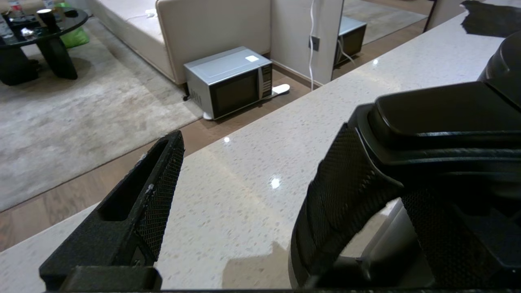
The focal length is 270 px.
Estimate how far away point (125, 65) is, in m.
2.189
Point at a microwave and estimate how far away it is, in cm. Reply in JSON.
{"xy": [228, 76], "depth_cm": 151.2}
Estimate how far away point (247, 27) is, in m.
1.778
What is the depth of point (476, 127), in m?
0.077
